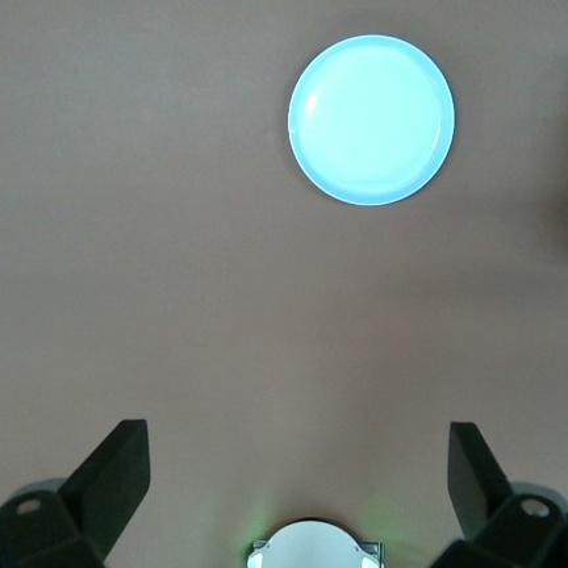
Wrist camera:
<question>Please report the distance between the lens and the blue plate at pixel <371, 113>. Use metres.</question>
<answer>That's 0.579 metres.</answer>
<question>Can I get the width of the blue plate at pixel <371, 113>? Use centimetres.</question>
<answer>Looks like 18.6 centimetres.</answer>
